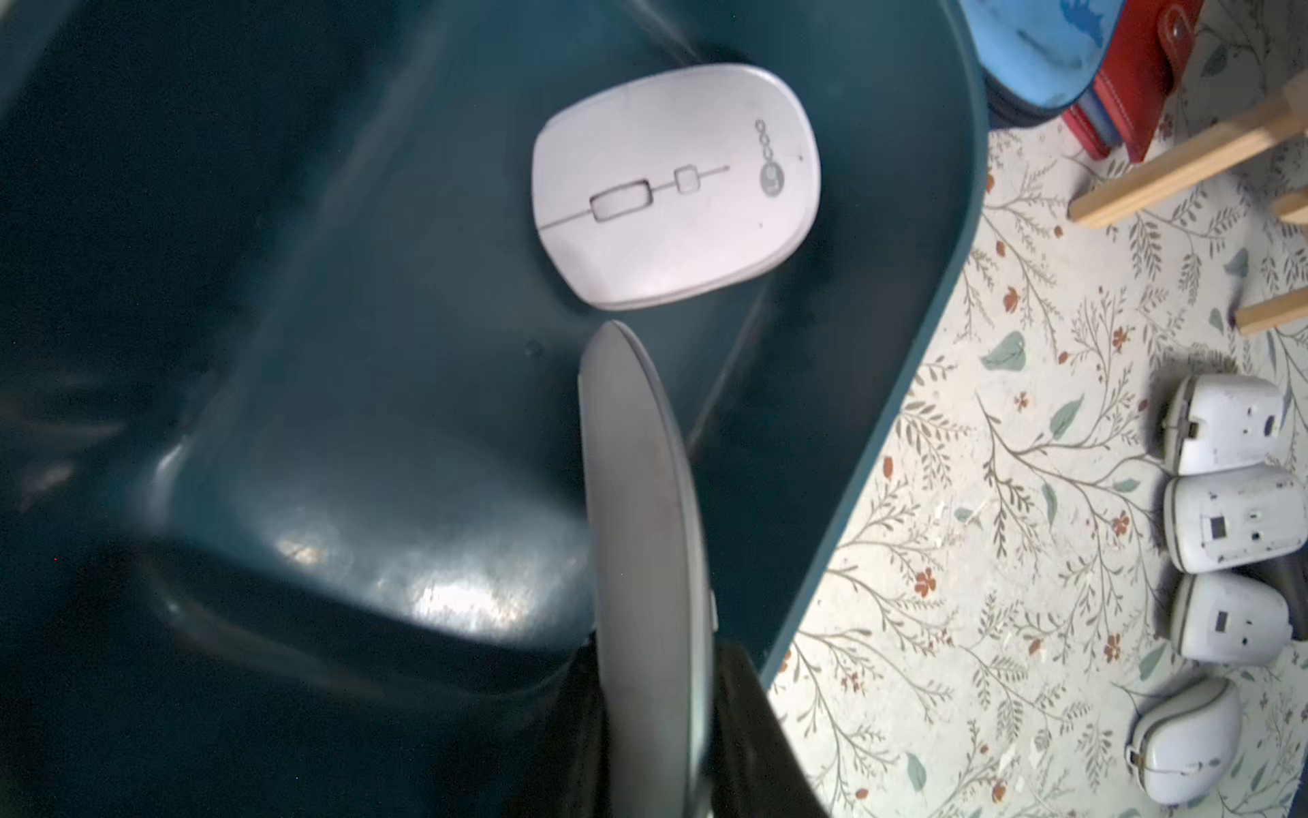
est. length of the mouse at column 674, row 168 ... 8.9 cm
distance from camera to the mouse at column 674, row 168 ... 12.7 cm
